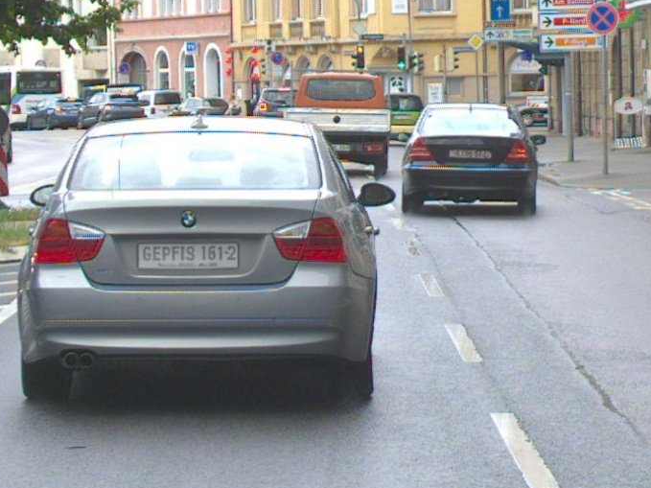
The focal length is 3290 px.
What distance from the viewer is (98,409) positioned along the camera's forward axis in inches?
627

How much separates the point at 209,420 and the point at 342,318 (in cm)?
89

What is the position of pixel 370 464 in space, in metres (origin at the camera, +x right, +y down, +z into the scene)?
(0.19, 0.91, 13.78)

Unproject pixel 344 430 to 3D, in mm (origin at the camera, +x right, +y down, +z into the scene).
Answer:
(88, 846, 15038)

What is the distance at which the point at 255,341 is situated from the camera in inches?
590

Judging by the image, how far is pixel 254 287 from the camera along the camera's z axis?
15050mm

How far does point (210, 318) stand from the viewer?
1499 centimetres

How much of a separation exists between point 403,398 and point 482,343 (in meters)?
3.38

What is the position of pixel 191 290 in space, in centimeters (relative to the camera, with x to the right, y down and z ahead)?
(-62, 22, 1507)

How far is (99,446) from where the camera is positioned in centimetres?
1458

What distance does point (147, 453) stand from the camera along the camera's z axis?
46.0 ft

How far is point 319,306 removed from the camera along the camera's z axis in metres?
15.0

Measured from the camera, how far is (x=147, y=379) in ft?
50.2

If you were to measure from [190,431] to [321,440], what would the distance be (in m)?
0.70

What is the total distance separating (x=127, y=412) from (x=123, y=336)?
35.9 inches

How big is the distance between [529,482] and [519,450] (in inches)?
53.3

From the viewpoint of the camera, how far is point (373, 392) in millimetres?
15731
